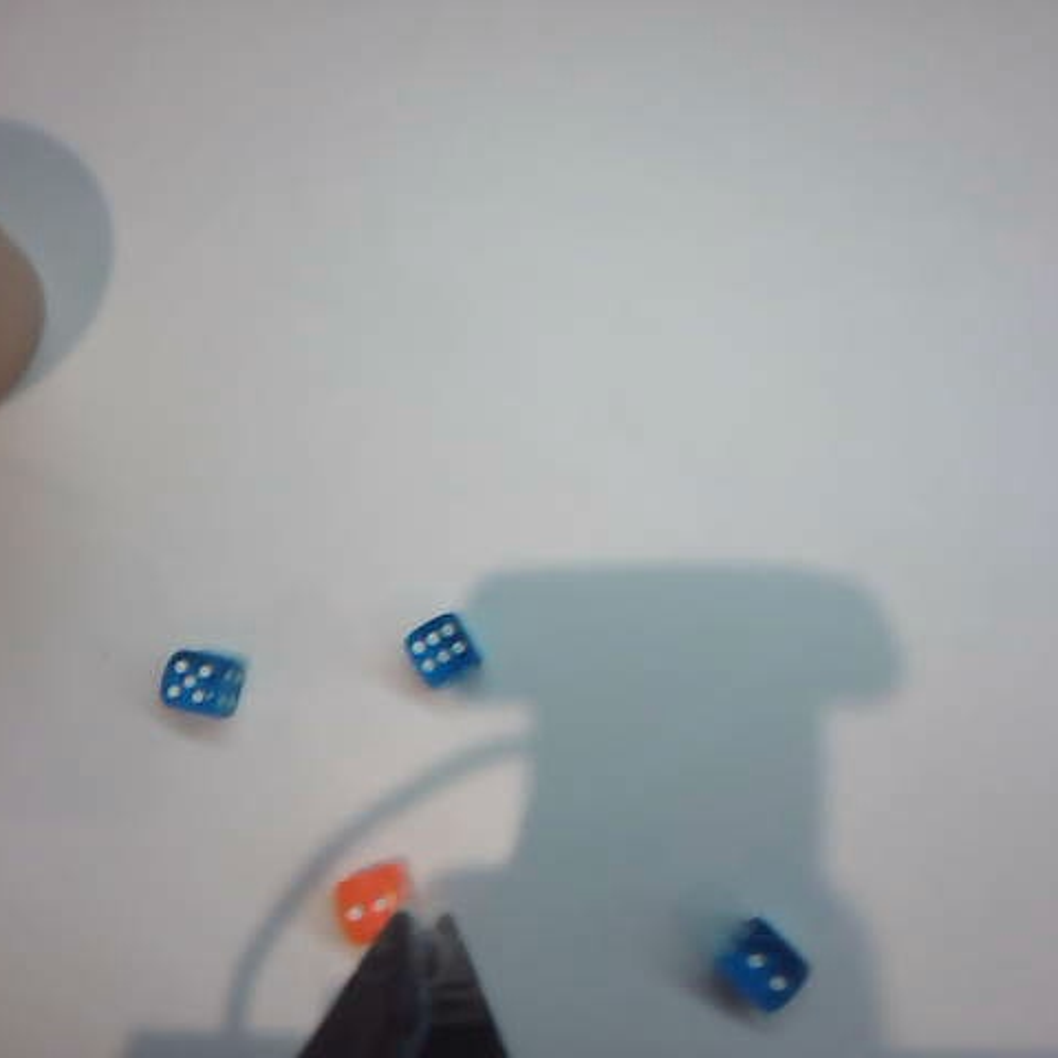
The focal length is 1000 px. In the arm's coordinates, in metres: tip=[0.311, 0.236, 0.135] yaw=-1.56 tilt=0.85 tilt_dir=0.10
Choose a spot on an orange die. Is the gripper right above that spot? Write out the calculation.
Orange die: at (373, 893)
Where the gripper would land: (523, 872)
Offset right in the picture ≈ -0.026 m
Offset up in the picture ≈ -0.004 m
Picture right, in the arm's axes = (cos(yaw), sin(yaw)) = (cos(-1.56), sin(-1.56)) = (0.011, -1.000)
Picture up, in the arm's axes = (-sin(yaw), cos(yaw)) = (1.000, 0.011)
Move = offset right × picture right + offset up × picture up = -0.026 × (0.011, -1.000) + (-0.004) × (1.000, 0.011) = (-0.004, 0.026) m
New position = tip + move = (0.311, 0.236) + (-0.004, 0.026) = (0.307, 0.262) m
Length of the move = √((-0.004)² + 0.026²) = 0.026 m
Lined up (within 0.02 m)? 0.026 ≥ 0.02, so no
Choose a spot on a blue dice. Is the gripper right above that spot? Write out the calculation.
Blue dice: at (759, 968)
Where the gripper would land: (523, 872)
Offset right in the picture ≈ 0.043 m
Offset up in the picture ≈ -0.013 m
Picture right, in the arm's axes = (cos(yaw), sin(yaw)) = (cos(-1.56), sin(-1.56)) = (0.011, -1.000)
Picture up, in the arm's axes = (-sin(yaw), cos(yaw)) = (1.000, 0.011)
Move = offset right × picture right + offset up × picture up = 0.043 × (0.011, -1.000) + (-0.013) × (1.000, 0.011) = (-0.013, -0.043) m
New position = tip + move = (0.311, 0.236) + (-0.013, -0.043) = (0.298, 0.193) m
Length of the move = √((-0.013)² + (-0.043)²) = 0.045 m
Lined up (within 0.02 m)? 0.045 ≥ 0.02, so no
